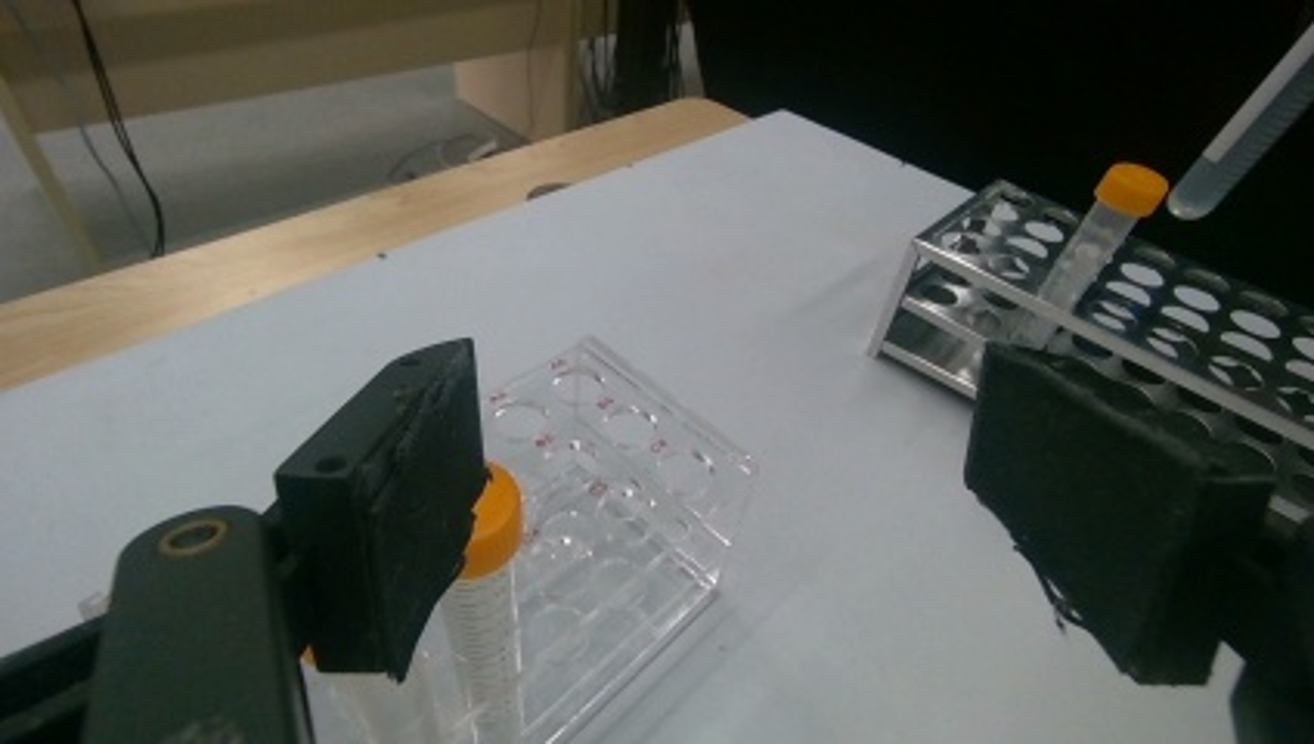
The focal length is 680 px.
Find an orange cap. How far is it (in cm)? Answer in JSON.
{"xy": [1132, 187], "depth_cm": 24.8}
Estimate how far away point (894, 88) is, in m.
1.148
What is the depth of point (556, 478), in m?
0.194
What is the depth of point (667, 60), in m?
1.495
